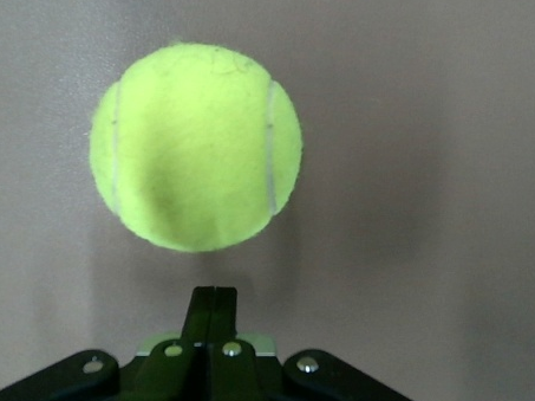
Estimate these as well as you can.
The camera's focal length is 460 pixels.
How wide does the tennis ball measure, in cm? 6.3
